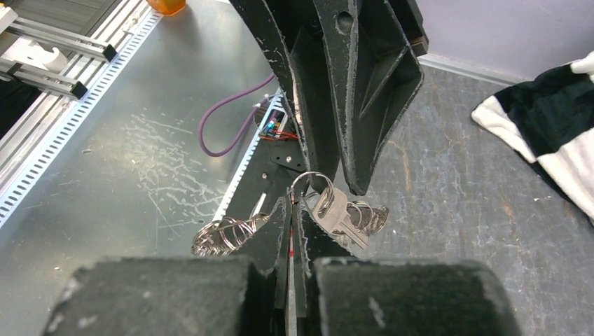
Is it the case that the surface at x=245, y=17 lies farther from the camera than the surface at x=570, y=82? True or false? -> False
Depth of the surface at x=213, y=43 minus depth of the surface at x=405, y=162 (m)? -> ~0.123m
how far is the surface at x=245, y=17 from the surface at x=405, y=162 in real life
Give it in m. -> ~0.458m
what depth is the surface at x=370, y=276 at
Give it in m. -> ~0.032m
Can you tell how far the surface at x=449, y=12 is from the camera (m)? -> ~0.614m
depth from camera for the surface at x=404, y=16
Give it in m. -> ~0.162m
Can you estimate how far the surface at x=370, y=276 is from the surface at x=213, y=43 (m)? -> ~0.730m
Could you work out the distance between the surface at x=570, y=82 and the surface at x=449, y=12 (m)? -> ~0.254m
